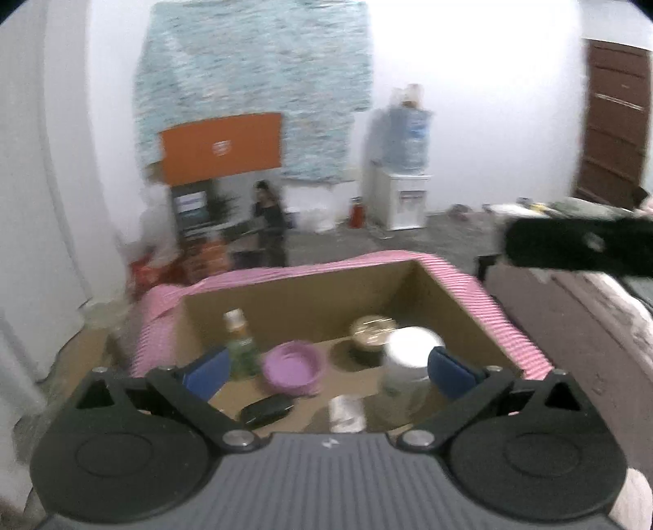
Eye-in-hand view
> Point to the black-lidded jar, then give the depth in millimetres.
I can't find the black-lidded jar in this picture.
> Where in the image do you see the tall white-lidded jar, and how far from the camera (in millimetres)?
(406, 369), 267 millimetres
